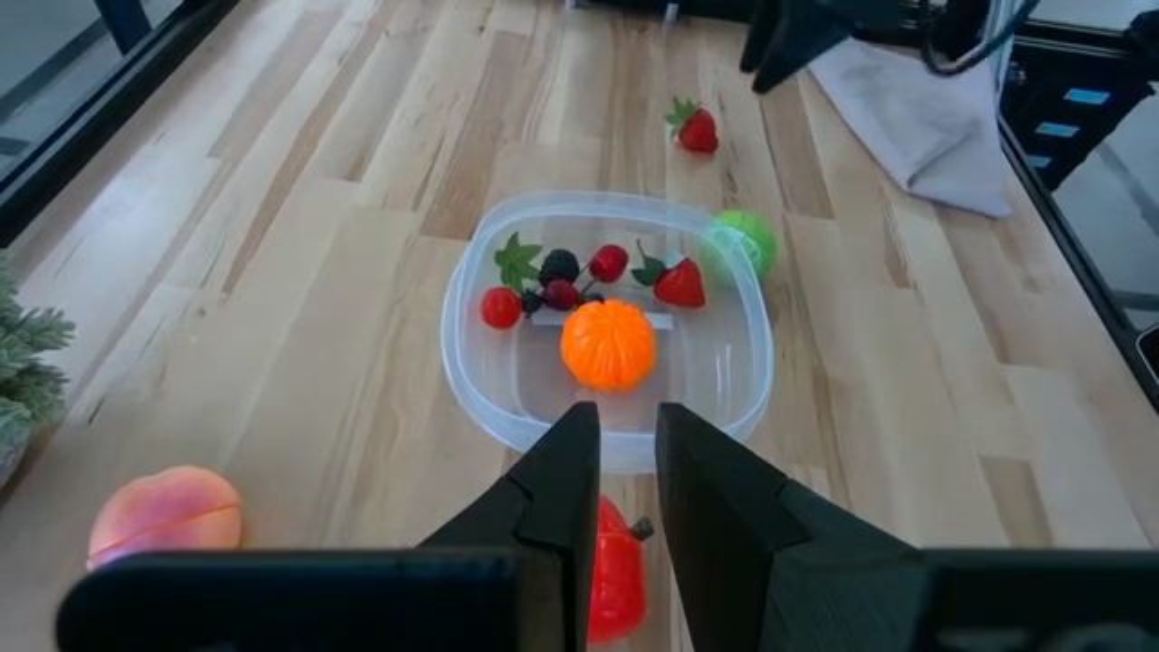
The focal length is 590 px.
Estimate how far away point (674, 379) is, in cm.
34.2
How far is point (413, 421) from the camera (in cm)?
31.1
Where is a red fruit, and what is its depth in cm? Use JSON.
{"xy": [562, 292], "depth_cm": 35.4}
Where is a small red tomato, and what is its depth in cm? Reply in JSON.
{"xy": [500, 308], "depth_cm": 34.3}
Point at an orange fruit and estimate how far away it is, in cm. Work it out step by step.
Position in the image: (609, 335)
Edge pixels: (562, 345), (654, 345)
Apparent size = 654 - 562 = 92 px
True size: about 5.0 cm
Distance from the camera = focal length * true size / apparent size = 590 * 5.0 / 92 = 32.1 cm
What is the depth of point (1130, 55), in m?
0.627
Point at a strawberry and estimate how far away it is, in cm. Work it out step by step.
Position in the image: (694, 125)
Edge pixels: (673, 107), (716, 149)
Apparent size = sqrt((716 - 673)^2 + (149 - 107)^2) = 60 px
True size: about 4.9 cm
Distance from the camera = focal length * true size / apparent size = 590 * 4.9 / 60 = 48.2 cm
